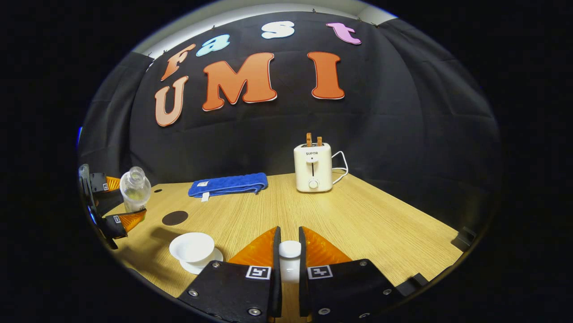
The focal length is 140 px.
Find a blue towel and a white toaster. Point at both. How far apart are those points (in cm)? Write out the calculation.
Blue towel: pixel (245, 183), depth ≈ 56.0 cm
White toaster: pixel (313, 157), depth ≈ 43.7 cm
Difference in the image plane ≈ 27.2 cm
Depth difference = 56.0 - 43.7 = 12.3 cm
Distance = √(difference in the image plane² + depth difference²) = √(27.2² + 12.3²) = 29.9 cm
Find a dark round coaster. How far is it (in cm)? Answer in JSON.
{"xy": [176, 216], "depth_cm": 31.9}
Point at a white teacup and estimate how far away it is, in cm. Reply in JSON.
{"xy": [194, 250], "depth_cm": 13.1}
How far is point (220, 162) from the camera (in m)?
0.68
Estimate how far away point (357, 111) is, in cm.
60.8
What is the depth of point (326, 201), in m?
0.40
